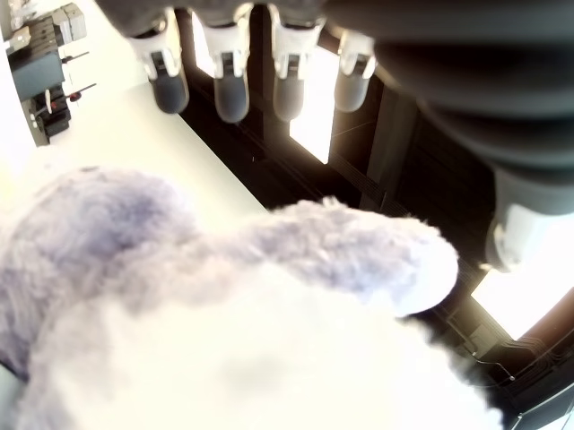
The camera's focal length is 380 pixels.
distance from camera to the spot at <428, 266>?
a. 11.0 centimeters b. 21.6 centimeters c. 5.6 centimeters
Answer:
a
Looking at this photo, what's the depth of the spot at <130, 257>?
a. 2.5 centimeters b. 4.6 centimeters c. 8.5 centimeters
Answer:
c
Does the spot at <114, 282> or the spot at <414, 284> sit farther from the camera?
a. the spot at <114, 282> b. the spot at <414, 284>
Answer:
b
Depth reading at the spot at <180, 212>?
a. 43.4 centimeters b. 28.4 centimeters c. 12.1 centimeters d. 18.6 centimeters
Answer:
c
